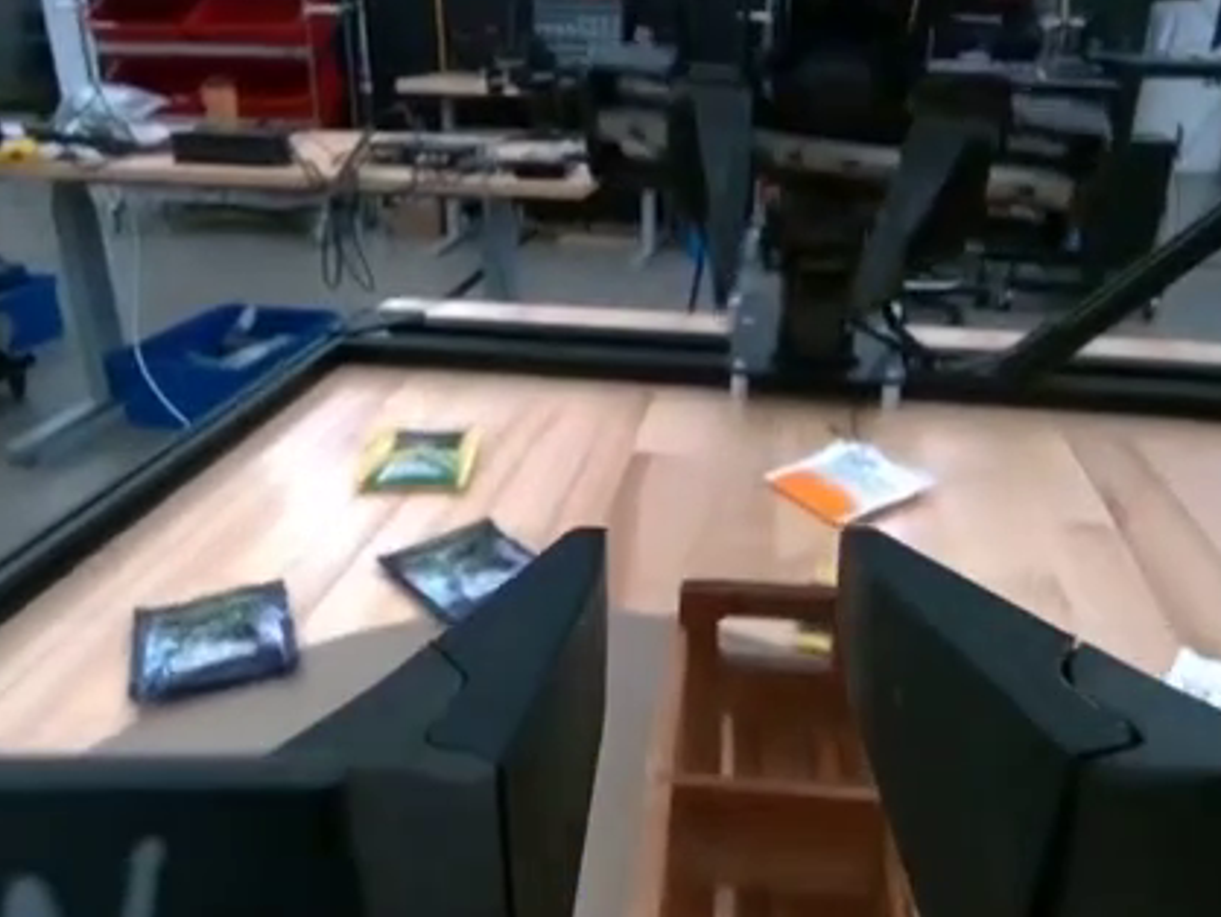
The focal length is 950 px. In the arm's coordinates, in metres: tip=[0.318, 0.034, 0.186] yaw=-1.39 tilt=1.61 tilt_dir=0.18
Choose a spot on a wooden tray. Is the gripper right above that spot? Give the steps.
Wooden tray: at (766, 827)
Where the gripper would land: below the image
Error right in the image ≈ 0.030 m
Error up in the image ≈ 0.124 m
Image right, in the arm's axes = (cos(yaw), sin(yaw)) = (cos(-1.39), sin(-1.39)) = (0.180, -0.984)
Image up, in the arm's axes = (-sin(yaw), cos(yaw)) = (0.984, 0.180)
Move = error right × image right + error up × image up = 0.030 × (0.180, -0.984) + 0.124 × (0.984, 0.180) = (0.127, -0.007) m
Goal = tip + move = (0.318, 0.034) + (0.127, -0.007) = (0.445, 0.027) m
Length of the move = √(0.127² + (-0.007)²) = 0.127 m
Lined up (within 0.02 m)? 0.127 ≥ 0.02, so no
